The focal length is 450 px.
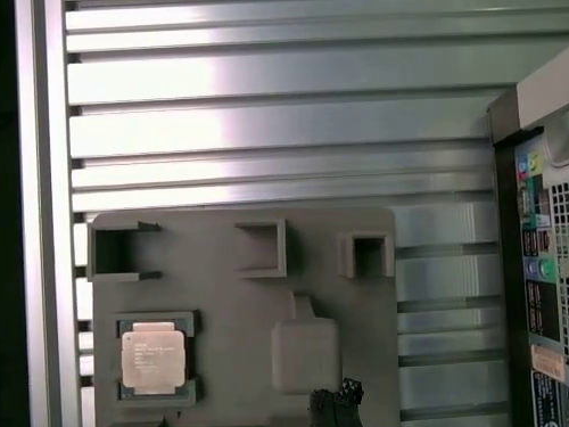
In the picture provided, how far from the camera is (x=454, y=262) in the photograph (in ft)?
1.078

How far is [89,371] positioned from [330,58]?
29.2 cm

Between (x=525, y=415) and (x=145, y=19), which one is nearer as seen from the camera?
(x=525, y=415)

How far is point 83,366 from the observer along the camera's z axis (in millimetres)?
329

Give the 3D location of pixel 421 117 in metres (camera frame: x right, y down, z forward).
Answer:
(0.103, -0.072, 0.337)

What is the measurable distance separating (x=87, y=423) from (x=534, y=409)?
1.053 ft

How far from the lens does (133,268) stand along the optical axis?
0.329 m

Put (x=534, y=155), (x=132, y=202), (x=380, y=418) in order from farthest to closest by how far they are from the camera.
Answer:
(x=132, y=202), (x=380, y=418), (x=534, y=155)

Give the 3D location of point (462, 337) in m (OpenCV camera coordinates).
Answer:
(0.132, 0.092, 0.324)

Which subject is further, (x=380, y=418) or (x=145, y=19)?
(x=145, y=19)

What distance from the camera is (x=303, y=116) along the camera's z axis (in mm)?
339

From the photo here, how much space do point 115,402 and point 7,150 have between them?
1.124 metres

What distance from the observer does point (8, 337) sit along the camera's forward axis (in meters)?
1.172

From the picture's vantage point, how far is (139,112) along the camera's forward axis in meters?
0.344

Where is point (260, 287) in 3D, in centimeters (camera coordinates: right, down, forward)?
(-1.7, 5.3, 32.4)

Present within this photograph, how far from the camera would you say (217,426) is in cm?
31.7

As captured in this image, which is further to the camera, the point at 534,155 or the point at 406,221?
the point at 406,221

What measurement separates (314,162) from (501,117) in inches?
5.22

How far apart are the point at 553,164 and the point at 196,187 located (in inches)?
9.46

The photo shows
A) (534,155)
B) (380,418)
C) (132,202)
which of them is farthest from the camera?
(132,202)

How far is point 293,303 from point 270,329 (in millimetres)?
38

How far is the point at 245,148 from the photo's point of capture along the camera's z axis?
1.112 ft

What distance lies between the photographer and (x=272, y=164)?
0.338 metres
